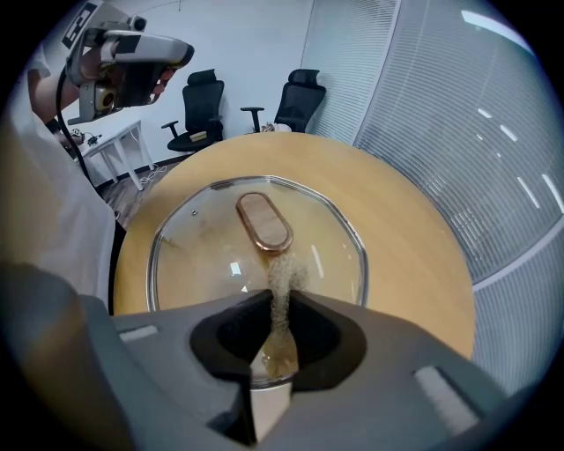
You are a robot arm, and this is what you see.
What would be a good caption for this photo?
A gripper works over a glass lid on a wooden table in an office with black chairs.
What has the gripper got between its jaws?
A beige, fuzzy, mesh-like item
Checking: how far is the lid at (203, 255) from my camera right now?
16 centimetres from the camera.
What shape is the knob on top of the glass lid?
It is a long oval with rounded ends.
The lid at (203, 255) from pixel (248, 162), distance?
Looks like 25 centimetres.
